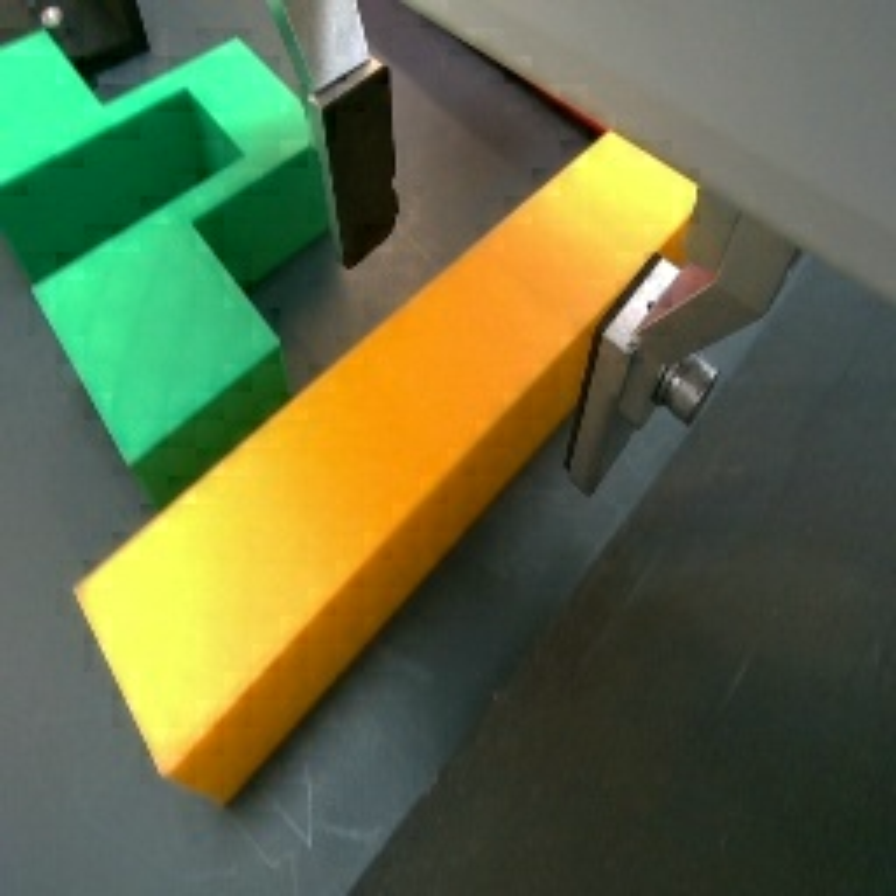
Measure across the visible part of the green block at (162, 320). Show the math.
Real span ≈ 12.7 cm
Edge pixels: (162, 78), (162, 502)
Apparent span = 502 - 78 = 424 px
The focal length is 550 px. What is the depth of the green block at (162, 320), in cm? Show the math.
Depth = focal length · real span / apparent span = 550 · 12.7 / 424 = 16.5 cm
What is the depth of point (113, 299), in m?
0.154
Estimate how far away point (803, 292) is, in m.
0.191
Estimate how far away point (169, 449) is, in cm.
13.9
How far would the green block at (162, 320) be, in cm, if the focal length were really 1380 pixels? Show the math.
Depth = focal length · real span / apparent span = 1380 · 12.7 / 424 = 41.3 cm
